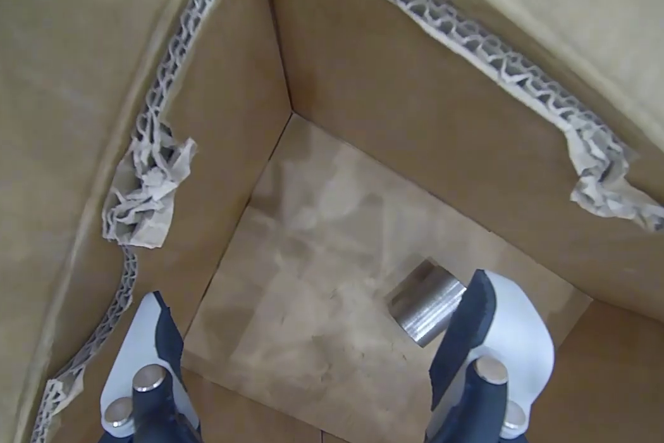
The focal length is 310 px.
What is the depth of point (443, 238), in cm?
24.5
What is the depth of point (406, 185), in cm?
23.6
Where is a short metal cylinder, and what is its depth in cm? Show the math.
Location: (424, 312)
Endpoints: (401, 327), (453, 275)
Span in pixels = sqrt((453 - 401)^2 + (327 - 275)^2) = 74 px
Actual span: about 5.3 cm
Depth = focal length * actual span / span in pixels = 310 * 5.3 / 74 = 22.2 cm
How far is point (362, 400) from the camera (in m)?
0.27
